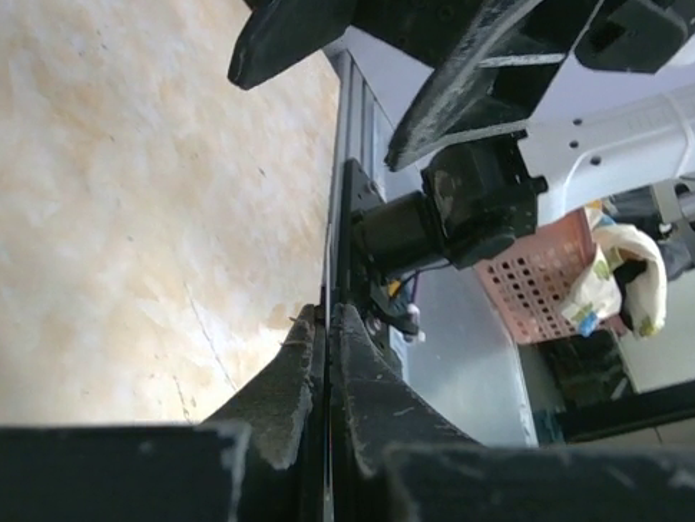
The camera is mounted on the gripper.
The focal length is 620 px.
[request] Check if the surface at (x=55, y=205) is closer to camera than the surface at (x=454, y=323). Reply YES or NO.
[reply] YES.
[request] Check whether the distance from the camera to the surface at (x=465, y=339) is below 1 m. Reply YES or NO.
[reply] YES.
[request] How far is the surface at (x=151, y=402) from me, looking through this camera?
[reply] 0.254 m.
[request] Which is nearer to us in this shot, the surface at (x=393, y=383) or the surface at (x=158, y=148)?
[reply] The surface at (x=393, y=383).
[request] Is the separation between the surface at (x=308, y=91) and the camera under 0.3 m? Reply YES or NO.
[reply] NO.
